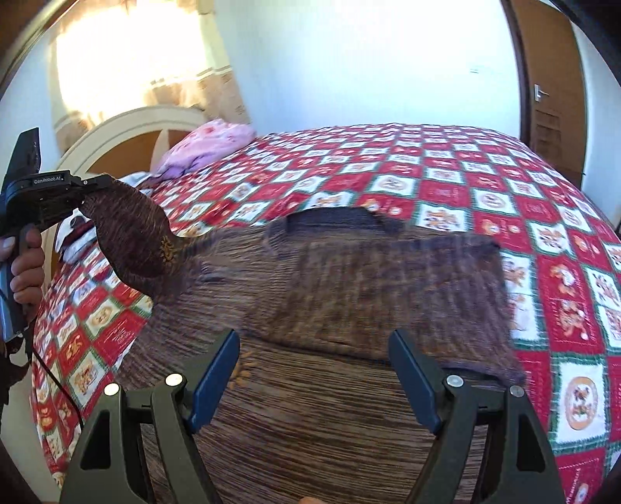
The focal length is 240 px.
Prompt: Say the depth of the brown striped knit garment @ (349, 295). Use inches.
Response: Somewhere near 9.0 in.

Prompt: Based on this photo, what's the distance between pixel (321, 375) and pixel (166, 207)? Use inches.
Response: I get 30.0 in.

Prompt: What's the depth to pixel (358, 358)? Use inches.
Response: 7.0 in, roughly.

